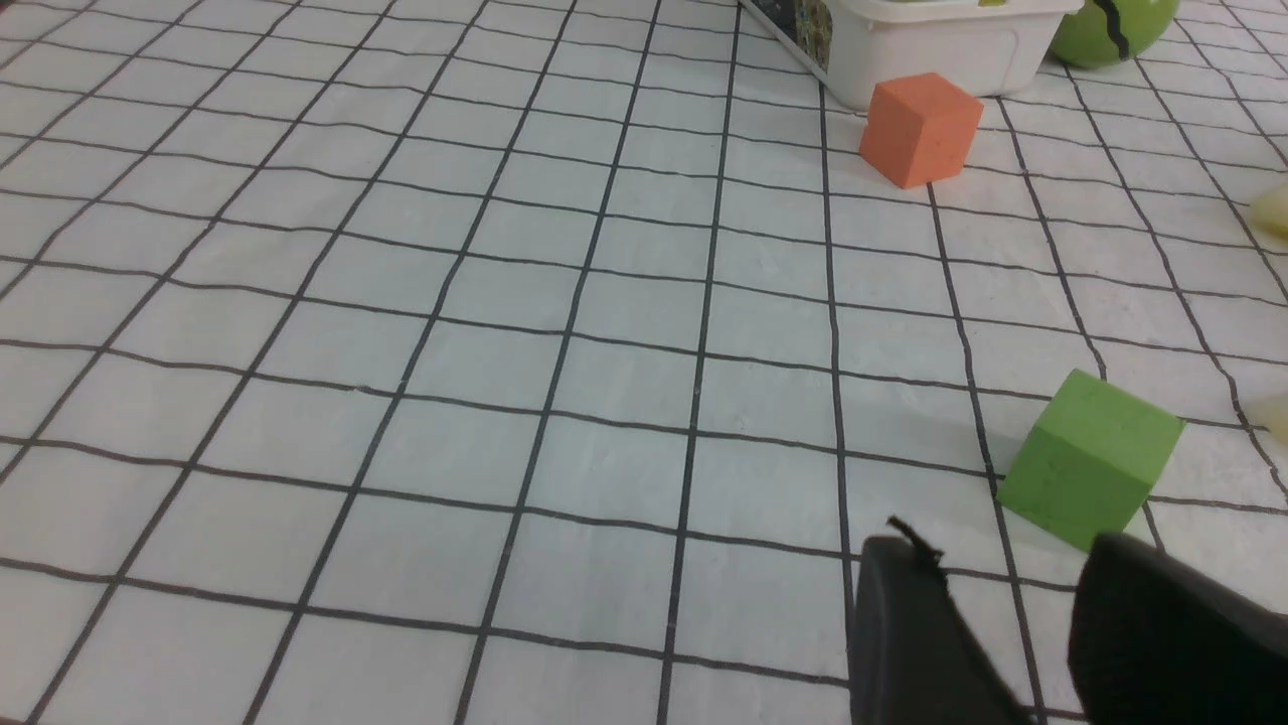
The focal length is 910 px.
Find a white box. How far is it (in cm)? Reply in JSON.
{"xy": [936, 46], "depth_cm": 43.9}
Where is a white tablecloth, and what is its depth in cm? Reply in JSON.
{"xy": [453, 352], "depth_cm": 30.5}
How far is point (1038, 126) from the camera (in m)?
0.467
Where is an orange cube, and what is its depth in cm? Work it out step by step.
Pixel: (921, 126)
Edge pixels: (898, 185), (938, 74)
Apparent size = √((938 − 898)² + (185 − 74)²) = 118 px
True size ≈ 5.3 cm
Depth = focal length × true size ÷ apparent size = 910 × 5.3 ÷ 118 = 40.9 cm
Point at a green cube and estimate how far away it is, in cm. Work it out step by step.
Pixel: (1093, 458)
Edge pixels: (1051, 533), (1128, 393)
Apparent size = √((1128 − 1051)² + (533 − 393)²) = 160 px
True size ≈ 4.7 cm
Depth = focal length × true size ÷ apparent size = 910 × 4.7 ÷ 160 = 26.7 cm
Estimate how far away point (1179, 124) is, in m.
0.485
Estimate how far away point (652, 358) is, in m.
0.312
